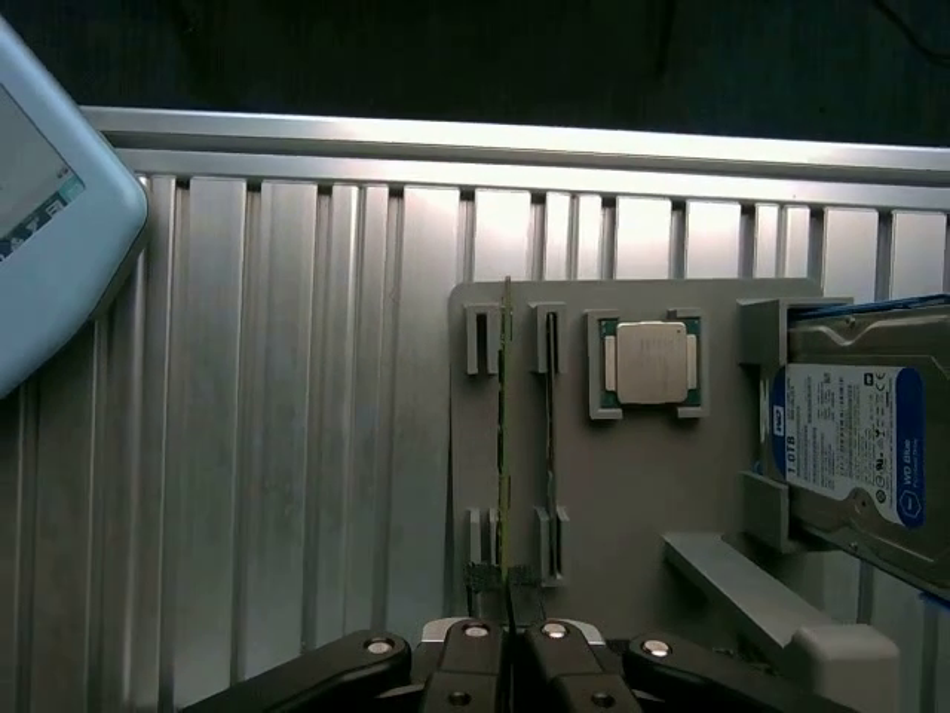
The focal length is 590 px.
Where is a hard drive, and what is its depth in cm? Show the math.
Position in the image: (858, 401)
Endpoints: (856, 306), (856, 554)
Size in pixels = 554 - 306 = 248 px
Actual size ≈ 10.4 cm
Depth = focal length · actual size / size in pixels = 590 · 10.4 / 248 = 24.7 cm
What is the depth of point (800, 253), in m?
0.332
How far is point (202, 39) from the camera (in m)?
1.155
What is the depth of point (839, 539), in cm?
25.1
